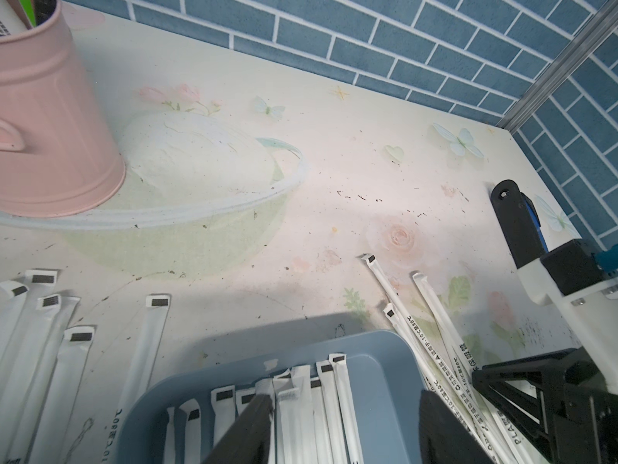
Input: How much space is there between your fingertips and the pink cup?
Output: 22.7 cm.
